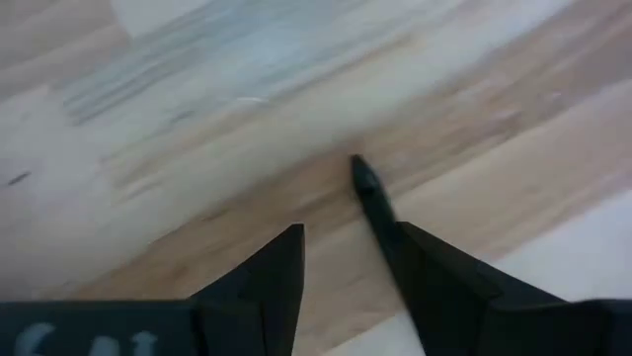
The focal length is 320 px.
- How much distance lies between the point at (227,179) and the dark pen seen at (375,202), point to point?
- Roughly 5.4cm.
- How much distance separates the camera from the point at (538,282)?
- Maybe 13.8cm.
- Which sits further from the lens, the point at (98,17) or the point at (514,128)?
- The point at (514,128) is further away.
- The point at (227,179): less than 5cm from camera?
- No
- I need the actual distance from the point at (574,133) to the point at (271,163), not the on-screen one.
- Approximately 12.2cm.
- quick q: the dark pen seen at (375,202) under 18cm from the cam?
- Yes
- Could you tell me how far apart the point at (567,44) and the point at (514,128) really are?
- Around 3.7cm, point to point.
